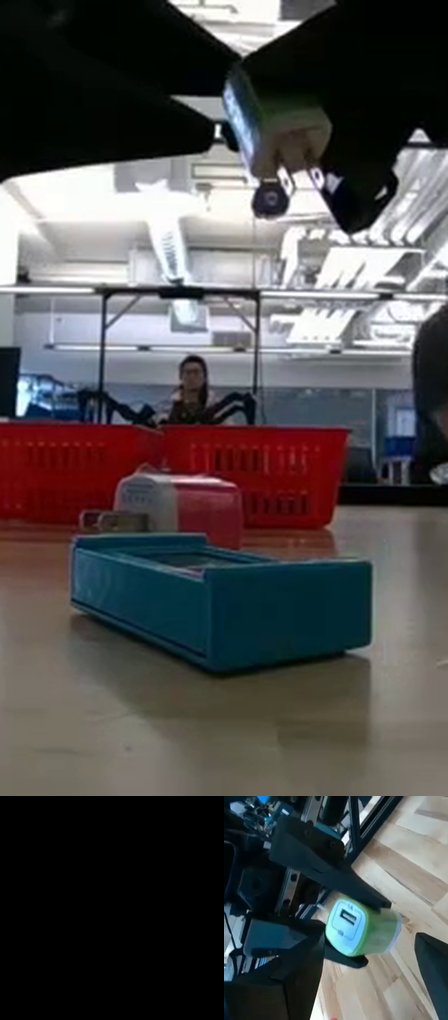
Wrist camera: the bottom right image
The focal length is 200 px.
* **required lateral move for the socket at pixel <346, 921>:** left
